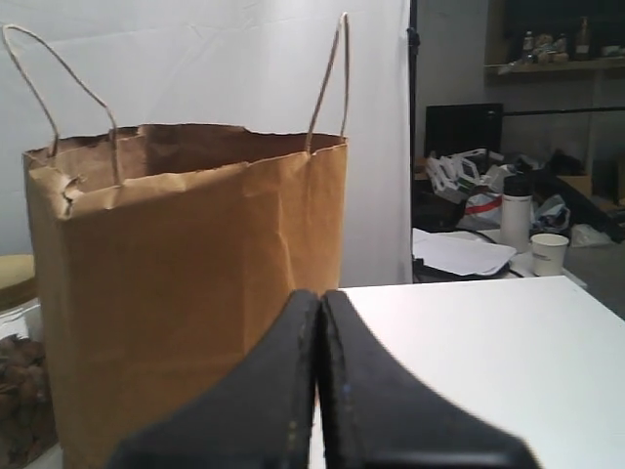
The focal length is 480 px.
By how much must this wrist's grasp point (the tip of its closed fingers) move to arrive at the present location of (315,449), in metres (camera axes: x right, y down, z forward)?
(0.002, 0.165, 0.292)

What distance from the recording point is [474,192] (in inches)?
125.63

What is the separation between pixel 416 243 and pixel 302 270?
0.925 metres

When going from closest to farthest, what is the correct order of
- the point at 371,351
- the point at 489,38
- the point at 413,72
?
the point at 371,351 < the point at 413,72 < the point at 489,38

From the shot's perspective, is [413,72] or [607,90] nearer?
[413,72]

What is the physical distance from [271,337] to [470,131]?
3.767 metres

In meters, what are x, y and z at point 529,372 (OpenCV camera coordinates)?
(0.228, 0.164, 0.508)

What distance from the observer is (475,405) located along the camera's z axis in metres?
0.461

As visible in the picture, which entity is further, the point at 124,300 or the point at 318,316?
the point at 124,300

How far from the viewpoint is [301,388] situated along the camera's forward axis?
2.86 inches

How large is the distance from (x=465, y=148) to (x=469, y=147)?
0.096 ft

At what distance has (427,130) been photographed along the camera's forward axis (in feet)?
11.863

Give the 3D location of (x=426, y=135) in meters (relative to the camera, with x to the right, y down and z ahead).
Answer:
(0.863, -0.604, 3.626)

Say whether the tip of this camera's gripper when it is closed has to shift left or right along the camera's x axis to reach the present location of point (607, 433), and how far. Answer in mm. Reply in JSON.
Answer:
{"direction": "right", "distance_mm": 256}

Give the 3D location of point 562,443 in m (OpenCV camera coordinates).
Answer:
(0.213, 0.193, 0.412)

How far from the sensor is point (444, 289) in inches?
27.74

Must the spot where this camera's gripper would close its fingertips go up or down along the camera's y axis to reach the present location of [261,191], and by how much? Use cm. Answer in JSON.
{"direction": "up", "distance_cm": 4.9}

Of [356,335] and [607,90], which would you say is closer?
[356,335]

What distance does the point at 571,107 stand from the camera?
142.96 inches

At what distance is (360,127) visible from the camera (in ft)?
2.938

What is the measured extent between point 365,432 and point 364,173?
869mm

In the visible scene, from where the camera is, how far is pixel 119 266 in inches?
11.10

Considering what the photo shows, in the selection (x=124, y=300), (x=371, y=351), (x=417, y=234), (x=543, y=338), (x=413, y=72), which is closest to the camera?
(x=371, y=351)

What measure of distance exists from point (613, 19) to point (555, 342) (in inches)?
147.84

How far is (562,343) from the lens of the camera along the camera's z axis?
56.0cm

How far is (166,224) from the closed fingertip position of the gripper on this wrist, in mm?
184

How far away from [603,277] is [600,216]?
2.406 feet
